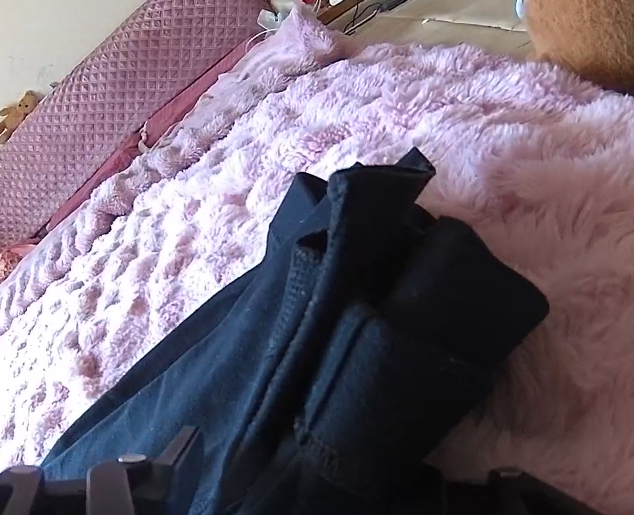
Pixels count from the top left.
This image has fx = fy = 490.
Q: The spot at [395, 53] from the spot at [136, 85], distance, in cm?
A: 160.5 cm
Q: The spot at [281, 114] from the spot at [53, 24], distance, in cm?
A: 205.7 cm
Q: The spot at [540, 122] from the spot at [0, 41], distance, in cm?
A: 262.7 cm
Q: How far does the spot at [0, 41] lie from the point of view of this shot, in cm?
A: 196.0 cm
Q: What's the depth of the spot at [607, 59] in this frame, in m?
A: 0.270 m
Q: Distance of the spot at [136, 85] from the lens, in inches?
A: 76.8 in
